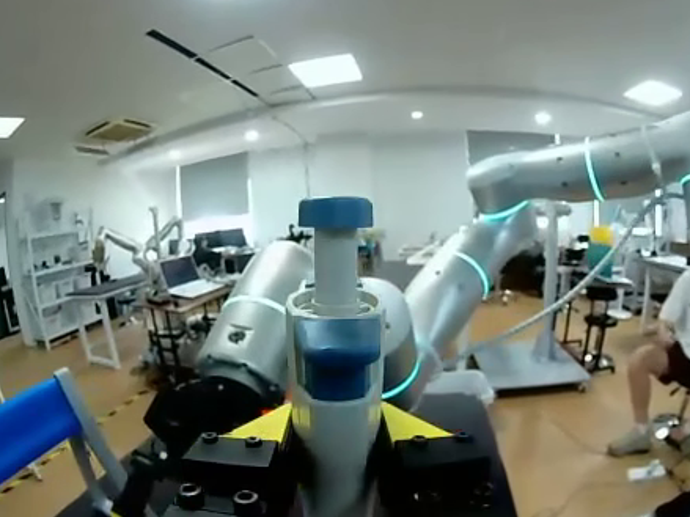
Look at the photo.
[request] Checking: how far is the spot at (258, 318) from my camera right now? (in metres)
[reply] Approx. 0.31 m
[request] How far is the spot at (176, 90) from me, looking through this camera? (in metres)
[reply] Approx. 2.71 m
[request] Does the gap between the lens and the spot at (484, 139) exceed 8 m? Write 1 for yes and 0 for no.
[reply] 0
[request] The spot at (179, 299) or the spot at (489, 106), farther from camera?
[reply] The spot at (489, 106)
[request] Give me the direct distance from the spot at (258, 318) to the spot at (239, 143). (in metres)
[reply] Approx. 5.23 m
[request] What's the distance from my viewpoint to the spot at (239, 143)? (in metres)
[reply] Approx. 4.92 m
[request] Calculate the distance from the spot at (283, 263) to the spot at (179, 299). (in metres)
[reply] Approx. 1.93 m
